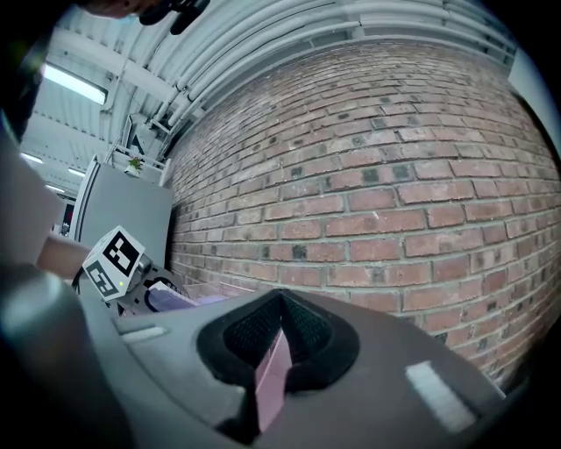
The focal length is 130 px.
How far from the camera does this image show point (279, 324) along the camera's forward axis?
0.316 feet

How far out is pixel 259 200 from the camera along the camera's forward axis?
43.4 cm

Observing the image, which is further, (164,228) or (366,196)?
(164,228)

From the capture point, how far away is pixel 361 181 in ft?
0.953

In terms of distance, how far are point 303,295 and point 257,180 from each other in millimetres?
432

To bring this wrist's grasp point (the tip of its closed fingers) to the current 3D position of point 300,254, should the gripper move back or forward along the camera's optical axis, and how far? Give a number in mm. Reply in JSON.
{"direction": "forward", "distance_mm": 227}

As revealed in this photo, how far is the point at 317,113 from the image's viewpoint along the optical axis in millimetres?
390

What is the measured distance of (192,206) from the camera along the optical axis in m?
0.678

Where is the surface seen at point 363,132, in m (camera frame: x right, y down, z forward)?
(0.242, -0.267, 0.303)

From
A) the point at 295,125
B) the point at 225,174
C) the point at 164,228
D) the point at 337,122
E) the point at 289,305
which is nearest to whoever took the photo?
the point at 289,305

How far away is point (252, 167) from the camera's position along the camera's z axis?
0.489 meters

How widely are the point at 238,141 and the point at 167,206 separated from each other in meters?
0.582

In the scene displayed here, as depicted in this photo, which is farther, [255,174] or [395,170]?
[255,174]

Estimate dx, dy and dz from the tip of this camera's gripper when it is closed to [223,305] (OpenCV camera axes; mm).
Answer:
(-29, -2, -35)

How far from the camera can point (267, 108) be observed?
0.537 meters

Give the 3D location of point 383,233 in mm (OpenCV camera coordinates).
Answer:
(228, 21, 249)

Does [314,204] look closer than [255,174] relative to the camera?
Yes

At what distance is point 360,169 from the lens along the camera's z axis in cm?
29.5

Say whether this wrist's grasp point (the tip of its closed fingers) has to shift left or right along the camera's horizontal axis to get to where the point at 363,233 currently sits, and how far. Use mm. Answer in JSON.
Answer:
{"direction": "right", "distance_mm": 195}

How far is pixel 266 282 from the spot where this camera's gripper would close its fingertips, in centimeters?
28.5

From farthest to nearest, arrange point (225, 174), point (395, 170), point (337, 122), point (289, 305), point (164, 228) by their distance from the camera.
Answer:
point (164, 228)
point (225, 174)
point (337, 122)
point (395, 170)
point (289, 305)

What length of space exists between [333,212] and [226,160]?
56.5 cm

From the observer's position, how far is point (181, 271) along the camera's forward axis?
631 mm

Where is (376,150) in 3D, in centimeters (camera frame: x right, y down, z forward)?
(25.7, -19.8, 28.0)

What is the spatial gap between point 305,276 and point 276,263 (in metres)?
0.090

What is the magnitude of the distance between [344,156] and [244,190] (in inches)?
13.76

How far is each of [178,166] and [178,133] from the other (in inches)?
36.37
